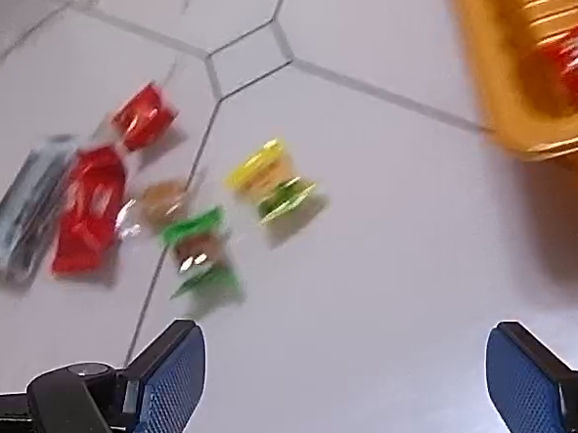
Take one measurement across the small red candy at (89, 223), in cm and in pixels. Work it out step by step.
Physical size: about 6.3 cm
Opposite edges: (81, 272), (103, 147)
Apparent size = sqrt((103 - 81)^2 + (272 - 147)^2) = 127 px
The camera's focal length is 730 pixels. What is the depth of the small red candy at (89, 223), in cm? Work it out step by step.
Distance from the camera = focal length * physical size / apparent size = 730 * 6.3 / 127 = 36.2 cm
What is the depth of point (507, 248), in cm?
27.7
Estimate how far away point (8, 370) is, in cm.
33.2
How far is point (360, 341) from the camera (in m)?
0.275
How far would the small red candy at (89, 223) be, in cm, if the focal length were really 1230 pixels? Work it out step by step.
Distance from the camera = focal length * physical size / apparent size = 1230 * 6.3 / 127 = 61.0 cm
